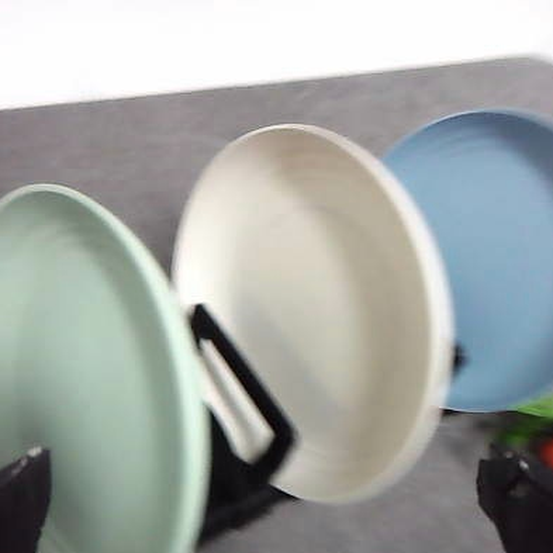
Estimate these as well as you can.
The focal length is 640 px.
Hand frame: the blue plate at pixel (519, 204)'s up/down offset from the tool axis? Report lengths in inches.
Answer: up: 0.2
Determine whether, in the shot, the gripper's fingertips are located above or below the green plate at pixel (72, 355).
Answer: below
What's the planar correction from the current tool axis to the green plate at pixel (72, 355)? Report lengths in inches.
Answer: left: 3.8 and down: 1.8
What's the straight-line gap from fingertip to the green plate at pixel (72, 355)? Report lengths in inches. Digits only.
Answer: 8.0
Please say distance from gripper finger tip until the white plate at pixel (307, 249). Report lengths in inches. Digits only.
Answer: 9.7
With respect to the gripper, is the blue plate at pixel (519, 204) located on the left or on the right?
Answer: right
